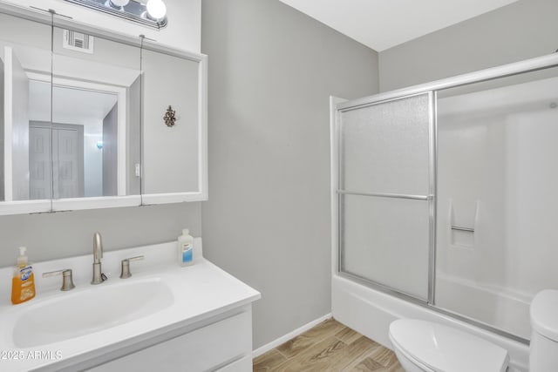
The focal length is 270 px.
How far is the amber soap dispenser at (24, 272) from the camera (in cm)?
96.6
